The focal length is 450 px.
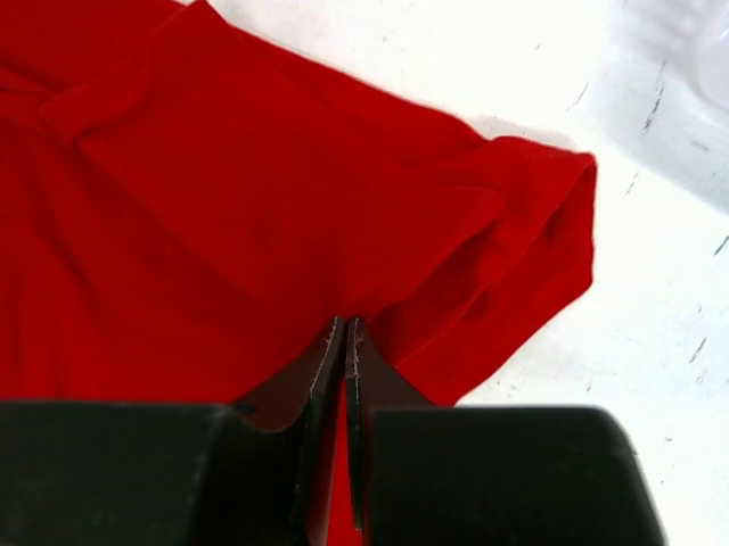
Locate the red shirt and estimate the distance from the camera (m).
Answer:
(228, 205), 0.204 m

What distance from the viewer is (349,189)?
0.663ft

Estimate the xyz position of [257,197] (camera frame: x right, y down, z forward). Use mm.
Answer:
(-49, -38, 204)

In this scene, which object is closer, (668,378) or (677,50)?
(677,50)

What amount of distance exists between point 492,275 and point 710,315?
14.3cm

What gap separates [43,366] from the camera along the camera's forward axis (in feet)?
0.706

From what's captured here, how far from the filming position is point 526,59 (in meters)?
0.213

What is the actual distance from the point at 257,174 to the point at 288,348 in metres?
0.085

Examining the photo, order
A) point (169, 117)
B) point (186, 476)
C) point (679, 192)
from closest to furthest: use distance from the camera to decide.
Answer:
point (186, 476)
point (169, 117)
point (679, 192)

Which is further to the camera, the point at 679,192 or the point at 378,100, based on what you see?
the point at 679,192

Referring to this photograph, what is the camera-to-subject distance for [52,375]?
0.709 feet

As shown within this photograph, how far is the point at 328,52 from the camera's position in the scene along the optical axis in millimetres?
207

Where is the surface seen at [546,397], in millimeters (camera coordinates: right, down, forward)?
(101, 66, 247)

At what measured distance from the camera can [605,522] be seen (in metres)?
0.028

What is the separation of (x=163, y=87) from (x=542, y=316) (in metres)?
0.209

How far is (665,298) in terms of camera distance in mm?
240

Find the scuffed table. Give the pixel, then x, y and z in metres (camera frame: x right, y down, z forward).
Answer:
(638, 341), at (0.151, 0.034, 0.244)

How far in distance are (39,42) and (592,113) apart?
0.844 feet

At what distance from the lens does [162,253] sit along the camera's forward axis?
8.53 inches
